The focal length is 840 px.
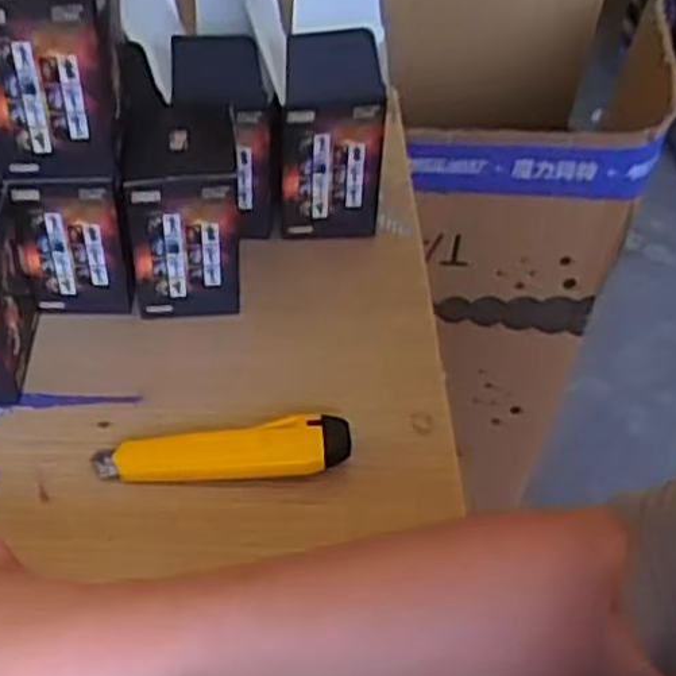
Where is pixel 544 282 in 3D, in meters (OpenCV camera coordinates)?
(0.210, -0.050, 0.977)

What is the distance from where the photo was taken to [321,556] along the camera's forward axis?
366mm

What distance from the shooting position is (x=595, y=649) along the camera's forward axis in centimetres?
37.1

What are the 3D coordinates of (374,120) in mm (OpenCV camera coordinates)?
(19, -141, 623)

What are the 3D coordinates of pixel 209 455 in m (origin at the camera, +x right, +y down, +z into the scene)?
(-0.075, 0.068, 0.487)

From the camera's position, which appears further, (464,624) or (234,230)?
(234,230)

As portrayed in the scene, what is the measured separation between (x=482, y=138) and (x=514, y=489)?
1.570 ft

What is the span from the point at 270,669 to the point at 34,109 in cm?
35.2

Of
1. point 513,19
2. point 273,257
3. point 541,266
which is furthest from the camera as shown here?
point 513,19

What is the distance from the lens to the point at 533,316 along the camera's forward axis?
1.004 m

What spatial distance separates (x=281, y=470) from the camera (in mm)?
484

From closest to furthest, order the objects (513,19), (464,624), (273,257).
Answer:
(464,624), (273,257), (513,19)

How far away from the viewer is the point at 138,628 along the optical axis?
0.317 m

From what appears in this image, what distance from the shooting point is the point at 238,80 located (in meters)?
0.605

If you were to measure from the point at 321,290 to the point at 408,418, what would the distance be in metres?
0.143

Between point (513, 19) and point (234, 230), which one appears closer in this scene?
point (234, 230)

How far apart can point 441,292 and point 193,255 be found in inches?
17.98

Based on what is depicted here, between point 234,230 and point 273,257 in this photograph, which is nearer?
point 234,230

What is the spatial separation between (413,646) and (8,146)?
0.377 m

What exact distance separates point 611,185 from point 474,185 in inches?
4.89

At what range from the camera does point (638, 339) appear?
1.728 meters

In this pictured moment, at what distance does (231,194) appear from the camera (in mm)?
548

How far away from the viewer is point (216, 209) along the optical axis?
551mm
